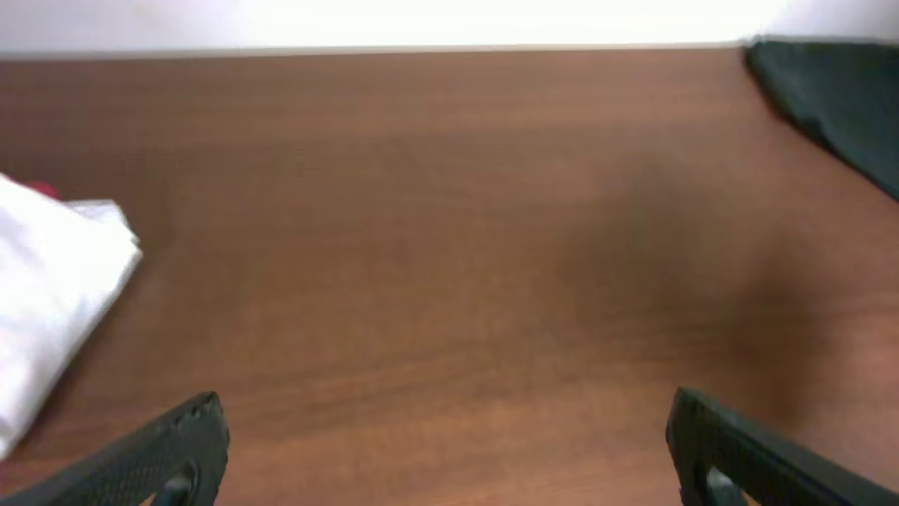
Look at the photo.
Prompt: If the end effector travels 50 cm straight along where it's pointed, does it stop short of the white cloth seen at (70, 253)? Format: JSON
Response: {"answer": false}

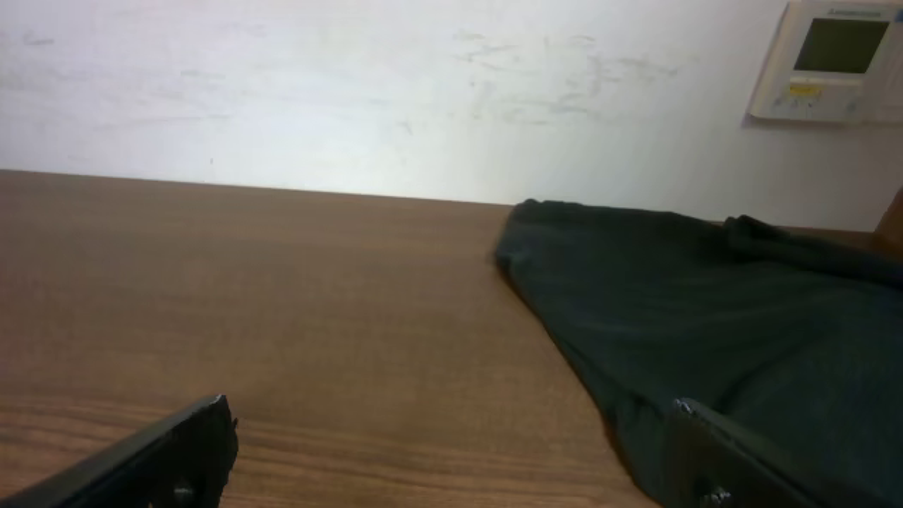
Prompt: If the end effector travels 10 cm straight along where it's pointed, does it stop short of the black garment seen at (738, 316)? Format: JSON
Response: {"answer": true}

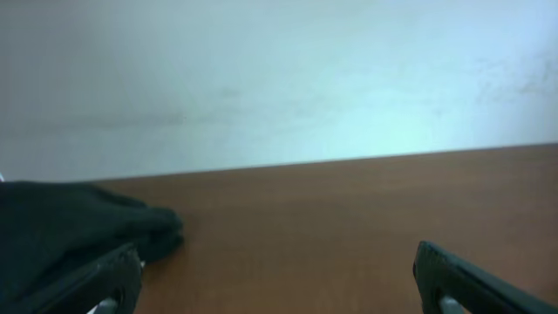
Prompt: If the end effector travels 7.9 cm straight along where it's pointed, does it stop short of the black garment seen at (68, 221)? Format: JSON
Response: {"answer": true}

